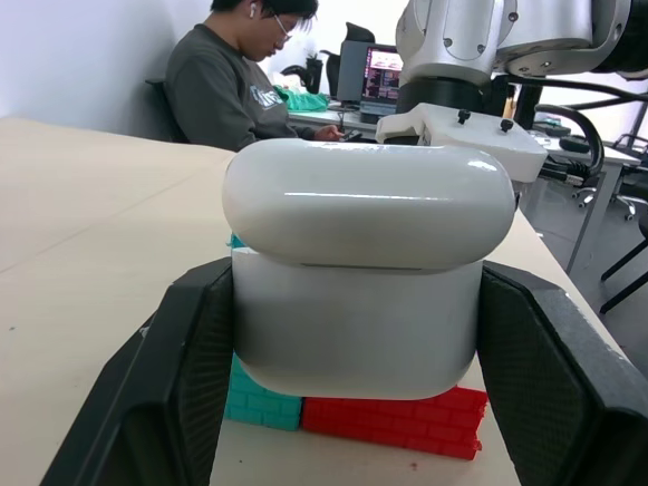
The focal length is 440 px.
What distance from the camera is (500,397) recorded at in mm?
82

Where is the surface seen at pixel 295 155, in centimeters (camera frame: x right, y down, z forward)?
(-0.5, -1.6, 7.8)

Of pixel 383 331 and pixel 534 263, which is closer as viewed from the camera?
pixel 383 331

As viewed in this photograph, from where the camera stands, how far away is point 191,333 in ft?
0.221

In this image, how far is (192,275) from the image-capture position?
8.6cm

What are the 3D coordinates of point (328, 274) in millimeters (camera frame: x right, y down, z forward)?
(1, 6, 81)

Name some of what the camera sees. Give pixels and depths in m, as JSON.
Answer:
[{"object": "person", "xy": [238, 81], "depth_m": 0.966}, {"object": "white case", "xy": [355, 265], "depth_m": 0.080}]

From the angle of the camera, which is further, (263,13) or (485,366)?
(263,13)

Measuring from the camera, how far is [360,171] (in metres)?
0.076

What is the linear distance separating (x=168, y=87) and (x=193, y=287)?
98.2cm

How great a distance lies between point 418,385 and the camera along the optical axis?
3.41 inches

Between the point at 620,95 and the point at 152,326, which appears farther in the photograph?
the point at 620,95

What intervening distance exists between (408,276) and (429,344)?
0.58 inches

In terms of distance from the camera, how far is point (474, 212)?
0.075 meters

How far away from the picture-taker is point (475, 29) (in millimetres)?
238

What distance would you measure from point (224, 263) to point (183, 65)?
943 millimetres

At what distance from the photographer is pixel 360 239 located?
0.246 feet
